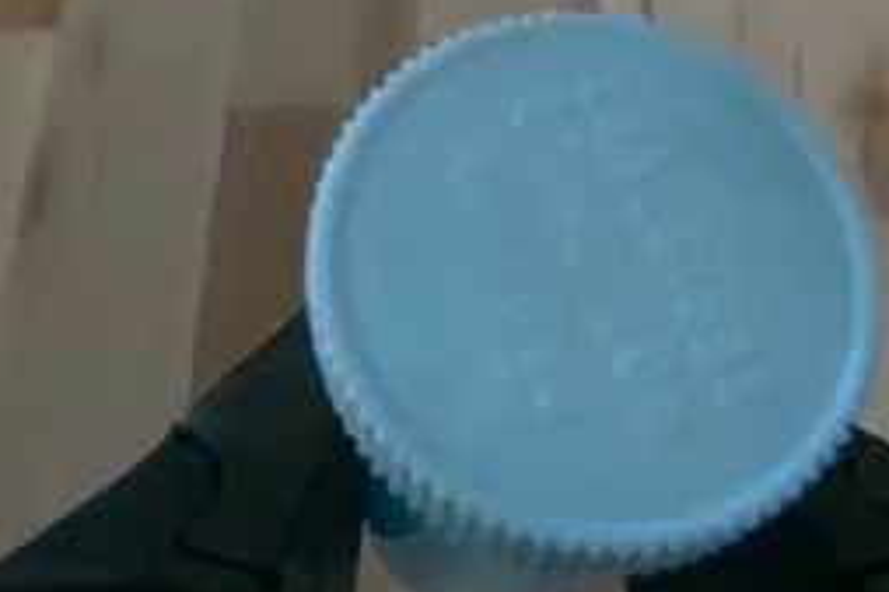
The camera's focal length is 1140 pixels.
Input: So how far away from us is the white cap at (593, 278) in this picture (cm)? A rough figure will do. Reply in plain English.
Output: The white cap at (593, 278) has a depth from the camera of 7cm.
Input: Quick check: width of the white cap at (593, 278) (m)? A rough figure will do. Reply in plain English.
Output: The physical width of the white cap at (593, 278) comes out to 0.03m.
